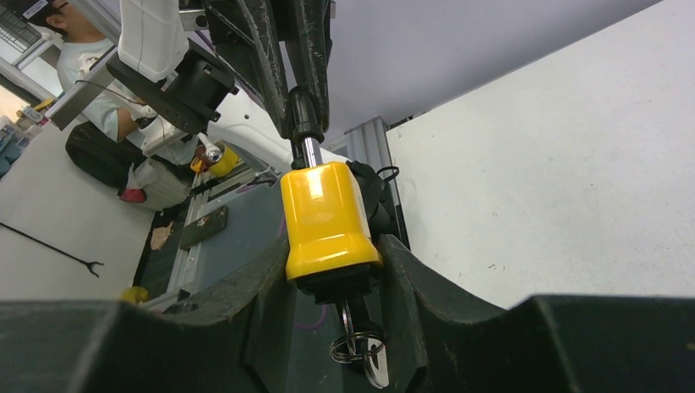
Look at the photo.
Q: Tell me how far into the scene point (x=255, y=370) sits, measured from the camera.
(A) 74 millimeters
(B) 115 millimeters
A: (A)
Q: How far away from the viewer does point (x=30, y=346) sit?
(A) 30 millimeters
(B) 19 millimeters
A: (A)
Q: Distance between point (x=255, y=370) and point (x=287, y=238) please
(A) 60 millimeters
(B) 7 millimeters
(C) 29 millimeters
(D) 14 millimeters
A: (A)
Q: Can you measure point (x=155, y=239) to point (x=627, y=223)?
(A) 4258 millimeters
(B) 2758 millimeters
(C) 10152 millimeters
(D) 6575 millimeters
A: (B)
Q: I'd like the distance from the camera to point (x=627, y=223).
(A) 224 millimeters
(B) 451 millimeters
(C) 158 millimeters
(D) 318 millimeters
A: (B)
